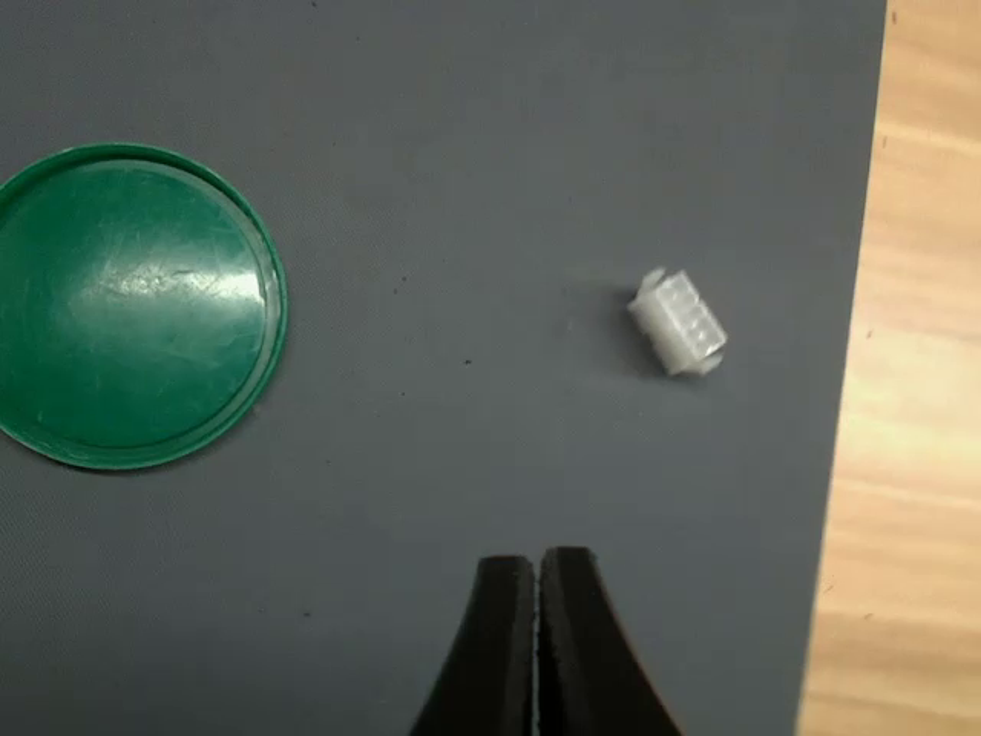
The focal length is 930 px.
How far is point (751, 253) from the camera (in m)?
0.277
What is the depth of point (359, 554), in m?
0.256
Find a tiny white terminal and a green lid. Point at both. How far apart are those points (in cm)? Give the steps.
Tiny white terminal: pixel (679, 324), depth ~ 25.2 cm
Green lid: pixel (131, 304), depth ~ 25.2 cm
Gap in the image plane ~ 14.8 cm
Depth gap = 25.2 - 25.2 = 0.0 cm
Distance = sqrt(gap in the image plane**2 + depth gap**2) = sqrt(14.8**2 + 0.0**2) = 14.8 cm
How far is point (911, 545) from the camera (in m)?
0.275
